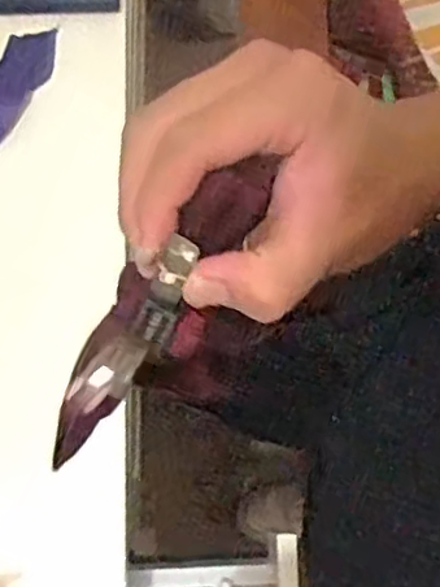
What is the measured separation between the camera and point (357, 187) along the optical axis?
26.6 cm

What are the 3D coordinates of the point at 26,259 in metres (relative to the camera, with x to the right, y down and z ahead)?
(-0.157, -0.028, 0.640)

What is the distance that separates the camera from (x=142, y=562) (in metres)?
0.613

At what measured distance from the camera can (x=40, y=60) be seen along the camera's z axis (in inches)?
25.74

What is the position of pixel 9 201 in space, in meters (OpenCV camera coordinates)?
(-0.171, -0.074, 0.644)

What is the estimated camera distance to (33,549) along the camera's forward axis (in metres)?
0.567

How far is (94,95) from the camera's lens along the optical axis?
2.191 feet

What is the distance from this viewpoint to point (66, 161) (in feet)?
2.177

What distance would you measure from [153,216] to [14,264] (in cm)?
40.7

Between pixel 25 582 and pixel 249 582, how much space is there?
0.177 metres

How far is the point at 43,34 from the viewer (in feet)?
2.155

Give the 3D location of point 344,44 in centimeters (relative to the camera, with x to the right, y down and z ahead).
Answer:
(16.0, -31.8, 100.3)

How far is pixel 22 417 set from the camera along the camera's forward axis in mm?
601

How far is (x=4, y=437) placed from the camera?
591 millimetres
